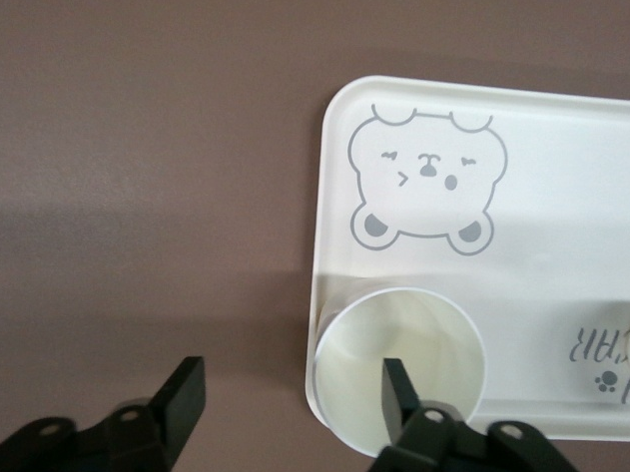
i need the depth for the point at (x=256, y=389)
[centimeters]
24.7 cm
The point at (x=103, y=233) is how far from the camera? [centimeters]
23.6 cm
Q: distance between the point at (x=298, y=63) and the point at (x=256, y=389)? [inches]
8.2 in
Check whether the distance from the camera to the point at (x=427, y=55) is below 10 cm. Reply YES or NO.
NO
